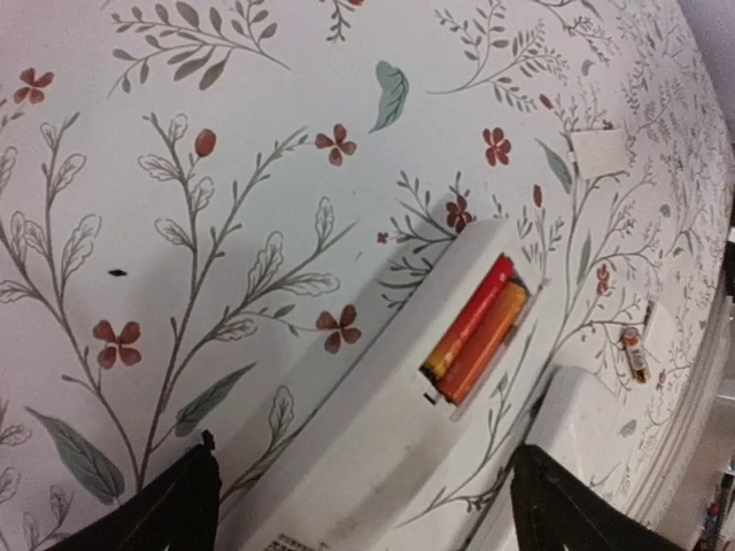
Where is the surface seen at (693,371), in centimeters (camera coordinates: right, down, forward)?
(30.5, 9.3, 26.7)

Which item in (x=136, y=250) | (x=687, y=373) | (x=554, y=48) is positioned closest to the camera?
(x=136, y=250)

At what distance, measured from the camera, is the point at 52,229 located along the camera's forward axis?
7.8 centimetres

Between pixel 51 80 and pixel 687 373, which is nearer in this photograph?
pixel 51 80

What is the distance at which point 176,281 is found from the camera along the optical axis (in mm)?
93

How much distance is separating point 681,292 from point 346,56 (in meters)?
0.300

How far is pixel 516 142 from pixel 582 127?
0.061 metres

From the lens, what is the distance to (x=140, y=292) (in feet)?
0.292

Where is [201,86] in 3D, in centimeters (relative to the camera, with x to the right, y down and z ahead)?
(-4.5, -5.1, 9.5)

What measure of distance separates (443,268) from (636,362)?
162mm

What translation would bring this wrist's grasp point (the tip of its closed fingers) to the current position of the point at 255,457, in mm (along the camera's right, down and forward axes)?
(-32, 2, 8)

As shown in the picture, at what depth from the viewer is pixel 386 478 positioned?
3.78 inches

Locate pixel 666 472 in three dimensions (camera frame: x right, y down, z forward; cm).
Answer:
(27.8, 18.5, 25.3)

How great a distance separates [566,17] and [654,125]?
0.116 meters

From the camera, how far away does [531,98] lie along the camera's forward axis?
15.4 centimetres

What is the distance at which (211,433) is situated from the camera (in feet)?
0.316

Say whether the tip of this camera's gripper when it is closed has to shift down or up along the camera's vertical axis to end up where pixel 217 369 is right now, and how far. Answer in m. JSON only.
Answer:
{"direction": "up", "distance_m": 0.026}

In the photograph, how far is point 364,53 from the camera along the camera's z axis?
117 mm

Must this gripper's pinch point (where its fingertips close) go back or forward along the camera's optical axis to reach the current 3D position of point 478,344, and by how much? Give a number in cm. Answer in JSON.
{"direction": "forward", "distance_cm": 1.8}

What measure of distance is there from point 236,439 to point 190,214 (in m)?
0.063

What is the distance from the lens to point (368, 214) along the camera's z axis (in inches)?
4.63

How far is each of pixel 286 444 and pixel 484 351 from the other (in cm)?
6.4

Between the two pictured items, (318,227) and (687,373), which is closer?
(318,227)

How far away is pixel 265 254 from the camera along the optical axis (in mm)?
104

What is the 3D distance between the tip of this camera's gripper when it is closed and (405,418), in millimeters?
17

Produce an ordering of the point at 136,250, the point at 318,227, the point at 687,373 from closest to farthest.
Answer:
the point at 136,250
the point at 318,227
the point at 687,373

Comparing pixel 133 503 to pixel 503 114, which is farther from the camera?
pixel 503 114
